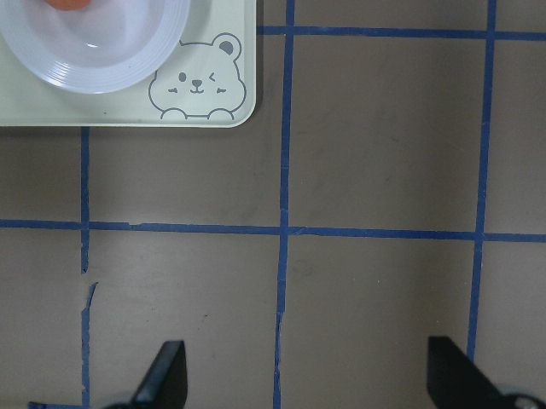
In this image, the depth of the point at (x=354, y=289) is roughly forty-nine centimetres.
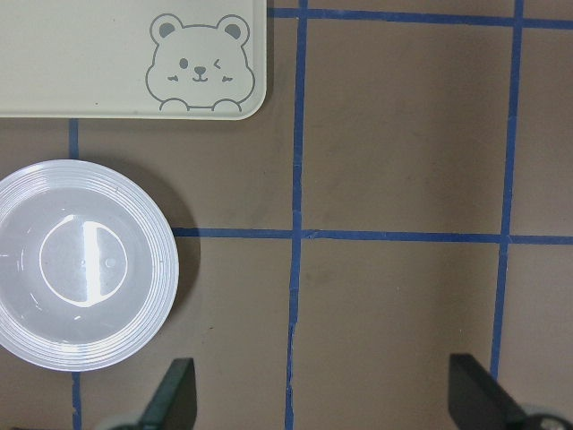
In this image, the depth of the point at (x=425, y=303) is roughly forty-eight centimetres.
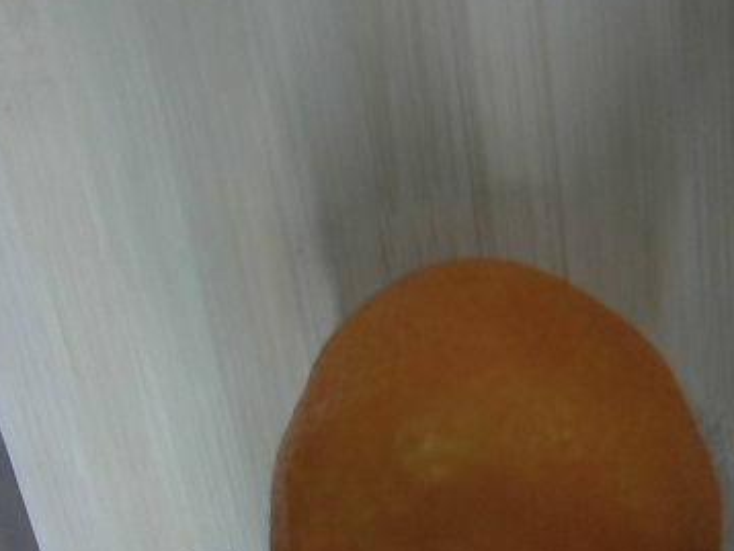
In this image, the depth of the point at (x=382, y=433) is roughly thirteen centimetres.
